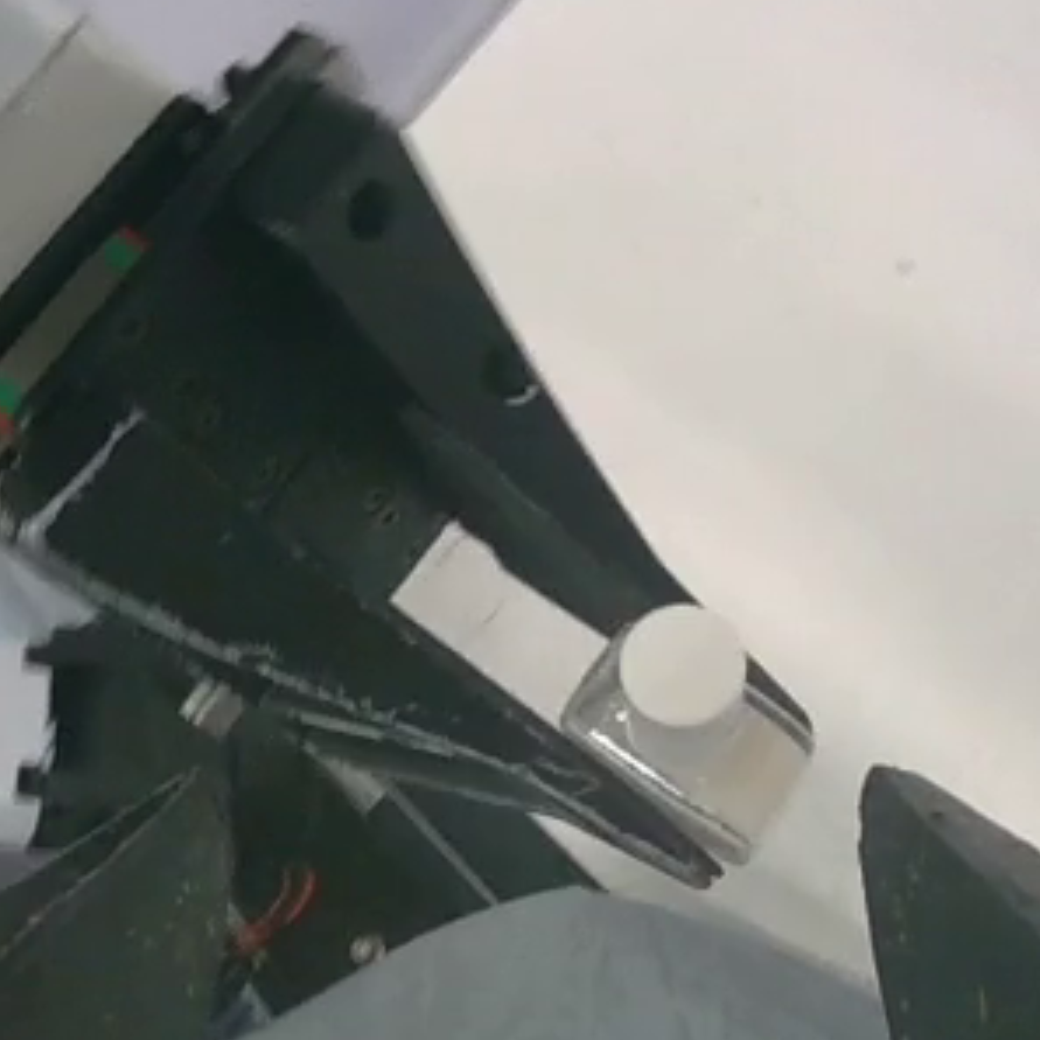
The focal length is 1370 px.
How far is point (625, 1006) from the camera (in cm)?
45.6
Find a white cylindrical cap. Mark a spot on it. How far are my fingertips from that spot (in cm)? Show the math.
Where the fingertips would meet: at (544, 802), depth ≈ 14.9 cm
White cylindrical cap: at (681, 660), depth ≈ 20.5 cm
Ahead = object depth - fingertip depth = 20.5 - 14.9 = 5.6 cm
Right of the fingertips ≈ 2.0 cm
Down from the fingertips ≈ -1.5 cm
Straight-line distance = sqrt(ahead^2 + right^2 + down^2) = sqrt(5.6^2 + 2.0^2 + (-1.5)^2) = 6.1 cm
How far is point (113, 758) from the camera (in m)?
0.468
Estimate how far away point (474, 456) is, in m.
0.200
